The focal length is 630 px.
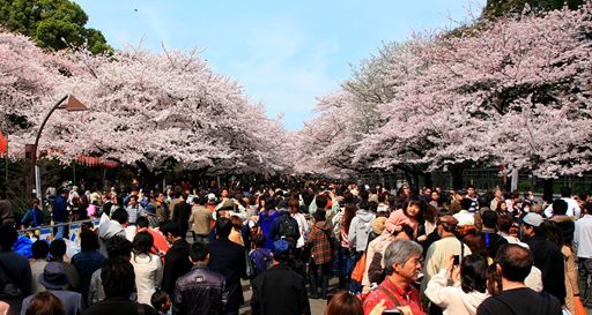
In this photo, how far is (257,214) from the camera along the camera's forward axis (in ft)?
51.3

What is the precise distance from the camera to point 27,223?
16.1 metres

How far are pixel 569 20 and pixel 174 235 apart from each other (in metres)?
20.4

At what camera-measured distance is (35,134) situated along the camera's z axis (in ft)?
104

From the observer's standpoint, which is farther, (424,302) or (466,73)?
(466,73)

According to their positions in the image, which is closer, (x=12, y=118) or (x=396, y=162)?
(x=396, y=162)

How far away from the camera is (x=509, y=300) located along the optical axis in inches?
149

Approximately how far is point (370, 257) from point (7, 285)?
413 centimetres

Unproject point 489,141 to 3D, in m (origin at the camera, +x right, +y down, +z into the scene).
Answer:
(6.99, -0.58, 23.28)

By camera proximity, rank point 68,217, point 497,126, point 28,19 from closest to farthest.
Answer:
point 68,217, point 497,126, point 28,19

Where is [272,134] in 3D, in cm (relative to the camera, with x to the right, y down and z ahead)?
(-167, -162, 4457)

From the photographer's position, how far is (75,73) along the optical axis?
139 ft

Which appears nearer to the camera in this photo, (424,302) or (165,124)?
(424,302)

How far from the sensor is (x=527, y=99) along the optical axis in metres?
23.1

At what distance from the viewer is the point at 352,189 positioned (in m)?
22.1

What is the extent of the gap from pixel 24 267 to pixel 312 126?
4067 cm

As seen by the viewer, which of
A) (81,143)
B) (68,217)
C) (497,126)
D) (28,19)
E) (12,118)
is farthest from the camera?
(28,19)

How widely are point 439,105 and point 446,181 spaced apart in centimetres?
1014

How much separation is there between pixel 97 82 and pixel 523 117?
63.6 ft

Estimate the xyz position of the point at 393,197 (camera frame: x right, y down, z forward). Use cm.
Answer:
(234, 97, 1530)

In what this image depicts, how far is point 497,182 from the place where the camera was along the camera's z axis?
99.0 feet

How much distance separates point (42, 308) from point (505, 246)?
9.83ft

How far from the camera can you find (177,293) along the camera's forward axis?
224 inches
